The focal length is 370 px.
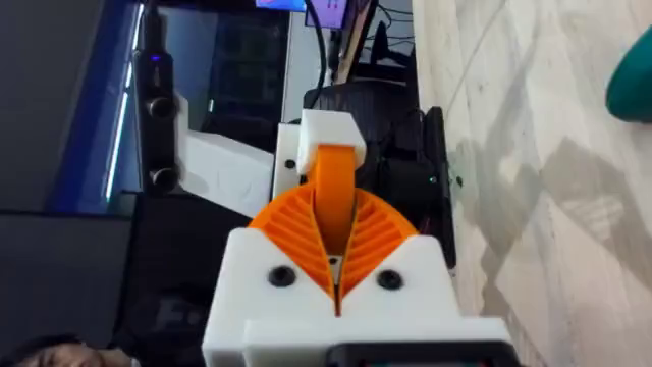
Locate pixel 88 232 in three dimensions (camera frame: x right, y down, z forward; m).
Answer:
(-1.153, 0.261, 1.773)

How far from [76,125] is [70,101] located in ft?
0.503

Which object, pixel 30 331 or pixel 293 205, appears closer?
pixel 293 205

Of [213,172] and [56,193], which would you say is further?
[56,193]

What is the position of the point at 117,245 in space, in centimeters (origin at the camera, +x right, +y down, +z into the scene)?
(-101.3, 31.9, 177.5)

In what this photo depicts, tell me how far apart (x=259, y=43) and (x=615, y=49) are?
2926 mm

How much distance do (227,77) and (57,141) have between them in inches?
46.23

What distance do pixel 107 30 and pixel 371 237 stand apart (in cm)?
295.7

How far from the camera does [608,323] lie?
0.214m

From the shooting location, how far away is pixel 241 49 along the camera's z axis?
2853mm

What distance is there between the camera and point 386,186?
1.385ft

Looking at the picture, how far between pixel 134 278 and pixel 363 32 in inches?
57.46

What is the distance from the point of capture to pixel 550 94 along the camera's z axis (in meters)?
0.276

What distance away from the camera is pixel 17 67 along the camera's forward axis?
78.79 inches

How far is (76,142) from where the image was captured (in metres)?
2.142

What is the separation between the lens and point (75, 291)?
167.4cm

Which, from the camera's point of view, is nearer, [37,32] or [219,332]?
[219,332]

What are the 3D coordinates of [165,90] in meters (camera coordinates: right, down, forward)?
(-0.126, -0.068, 0.286)

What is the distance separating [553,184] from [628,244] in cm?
6.8

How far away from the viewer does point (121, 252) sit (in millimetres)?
1766

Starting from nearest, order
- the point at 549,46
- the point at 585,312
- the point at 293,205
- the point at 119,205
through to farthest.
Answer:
the point at 293,205 → the point at 585,312 → the point at 549,46 → the point at 119,205

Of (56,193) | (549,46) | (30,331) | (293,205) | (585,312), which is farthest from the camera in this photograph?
(56,193)

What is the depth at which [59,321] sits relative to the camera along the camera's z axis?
1.623 m
